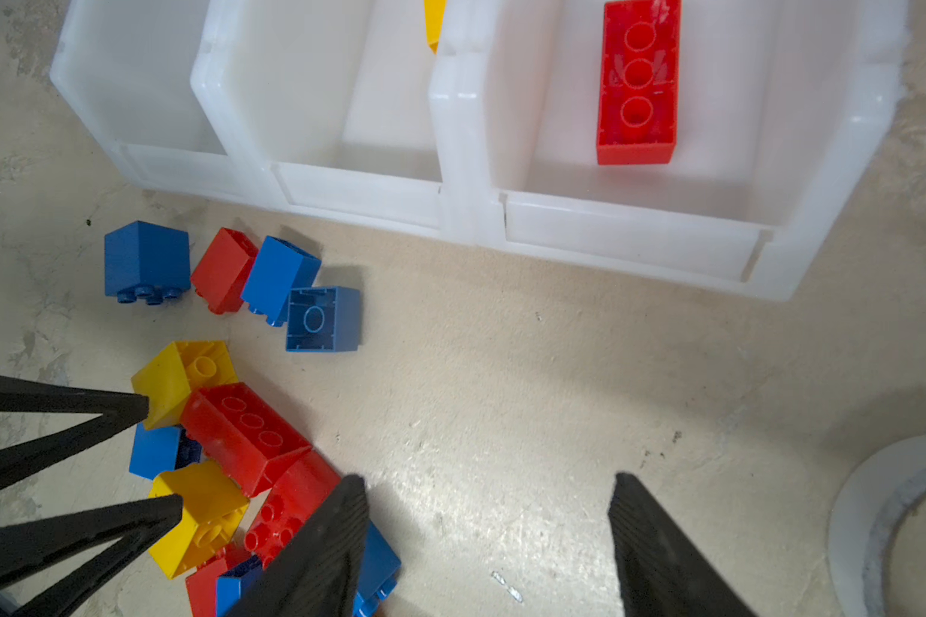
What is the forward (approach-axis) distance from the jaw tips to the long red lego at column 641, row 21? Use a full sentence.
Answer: Looking down the gripper's axis, the fingertips are behind the long red lego at column 641, row 21 by 0.141 m.
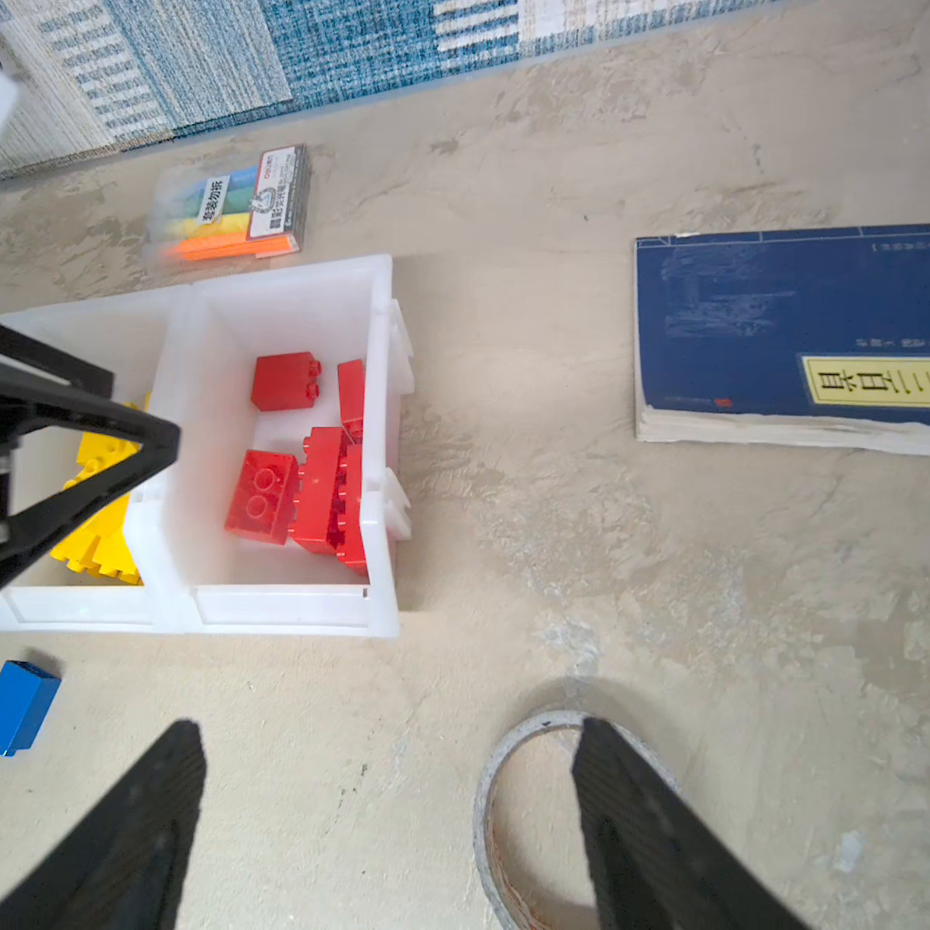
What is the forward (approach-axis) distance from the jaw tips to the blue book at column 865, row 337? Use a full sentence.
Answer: Looking down the gripper's axis, the fingertips are behind the blue book at column 865, row 337 by 0.204 m.
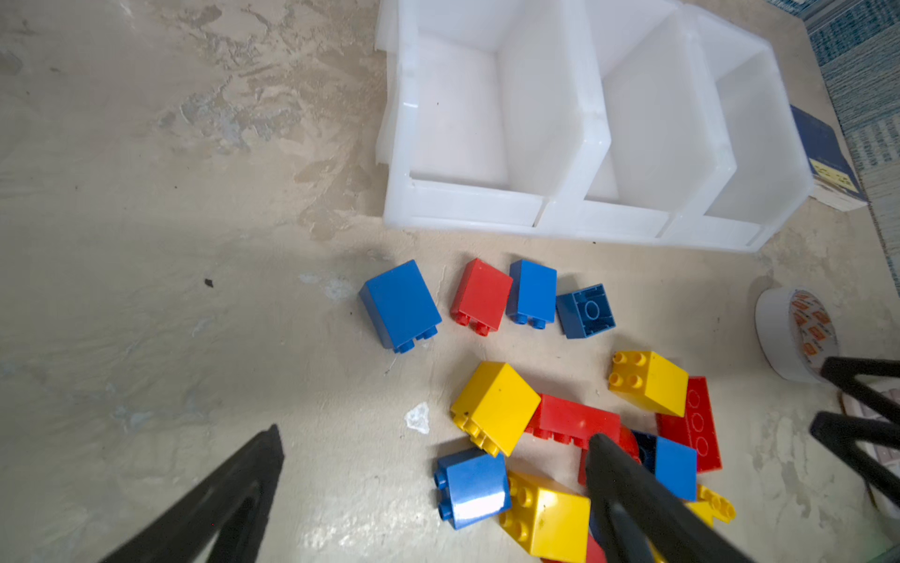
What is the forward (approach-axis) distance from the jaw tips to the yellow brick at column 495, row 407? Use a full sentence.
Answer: Looking down the gripper's axis, the fingertips are behind the yellow brick at column 495, row 407 by 0.070 m.
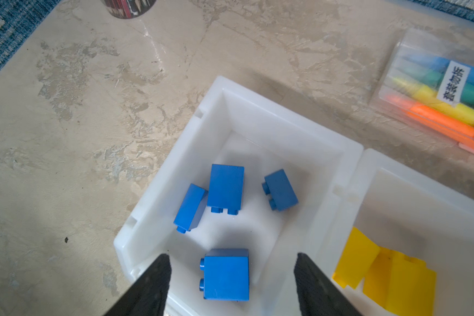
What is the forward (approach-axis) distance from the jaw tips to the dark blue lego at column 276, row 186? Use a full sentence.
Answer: Looking down the gripper's axis, the fingertips are behind the dark blue lego at column 276, row 186 by 0.086 m.
